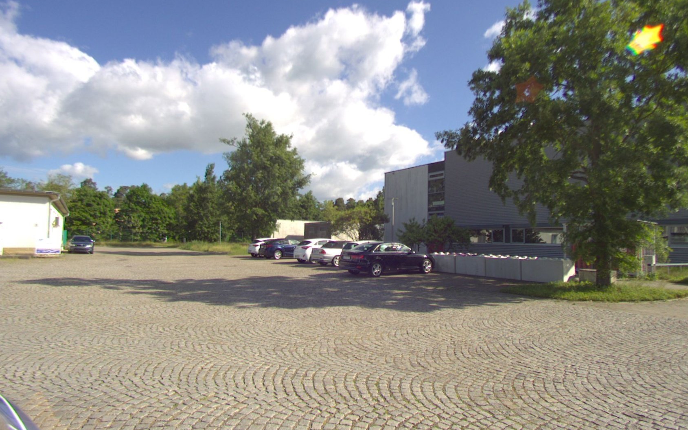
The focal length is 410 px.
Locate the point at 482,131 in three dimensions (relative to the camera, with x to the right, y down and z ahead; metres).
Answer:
(4.01, -2.34, 11.83)

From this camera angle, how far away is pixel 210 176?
221 ft

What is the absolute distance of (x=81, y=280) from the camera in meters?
16.0

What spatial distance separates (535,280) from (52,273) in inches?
805

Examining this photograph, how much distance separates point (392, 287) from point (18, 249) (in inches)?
1018

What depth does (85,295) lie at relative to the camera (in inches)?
455

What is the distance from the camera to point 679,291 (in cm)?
1164

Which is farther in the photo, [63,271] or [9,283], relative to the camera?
[63,271]

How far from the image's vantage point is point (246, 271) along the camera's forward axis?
20.8m

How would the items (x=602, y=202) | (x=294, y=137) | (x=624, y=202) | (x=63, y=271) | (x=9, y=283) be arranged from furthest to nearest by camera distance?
1. (x=294, y=137)
2. (x=63, y=271)
3. (x=9, y=283)
4. (x=624, y=202)
5. (x=602, y=202)

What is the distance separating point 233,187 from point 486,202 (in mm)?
20825

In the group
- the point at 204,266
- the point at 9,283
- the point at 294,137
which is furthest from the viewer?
the point at 294,137

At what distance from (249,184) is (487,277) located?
24353mm

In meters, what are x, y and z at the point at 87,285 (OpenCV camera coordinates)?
(-9.13, 2.42, 14.32)

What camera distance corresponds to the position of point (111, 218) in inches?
2866

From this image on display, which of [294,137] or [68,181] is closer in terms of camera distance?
[294,137]

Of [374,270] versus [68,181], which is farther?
[68,181]

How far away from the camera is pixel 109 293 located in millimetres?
12371

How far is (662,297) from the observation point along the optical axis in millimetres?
10640

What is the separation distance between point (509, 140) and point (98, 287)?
14.6 metres

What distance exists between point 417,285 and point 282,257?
49.8ft

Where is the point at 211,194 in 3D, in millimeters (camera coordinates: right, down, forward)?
(-21753, -3245, 66207)

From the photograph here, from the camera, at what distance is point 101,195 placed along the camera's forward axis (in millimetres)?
72994
